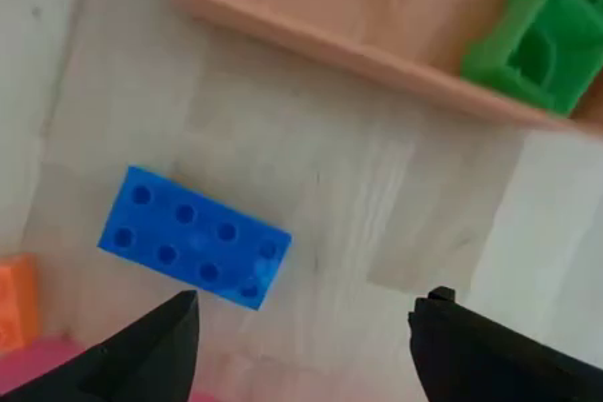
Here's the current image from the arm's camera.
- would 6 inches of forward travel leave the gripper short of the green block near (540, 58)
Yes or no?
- No
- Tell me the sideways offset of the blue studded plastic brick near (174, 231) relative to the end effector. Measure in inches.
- Looks like 1.6 inches left.
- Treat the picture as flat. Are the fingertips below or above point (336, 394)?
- In the picture, the fingertips are above point (336, 394).
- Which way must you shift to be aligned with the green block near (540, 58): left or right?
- Confirmed: right.
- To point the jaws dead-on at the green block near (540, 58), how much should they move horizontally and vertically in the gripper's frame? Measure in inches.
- It's 3.5 inches right and 2.4 inches up.
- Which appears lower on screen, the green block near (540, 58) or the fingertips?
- In the 2D image, the fingertips appear lower than the green block near (540, 58).
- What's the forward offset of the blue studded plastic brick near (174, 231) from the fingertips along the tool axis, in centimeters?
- 4.6 centimeters along the approach axis.
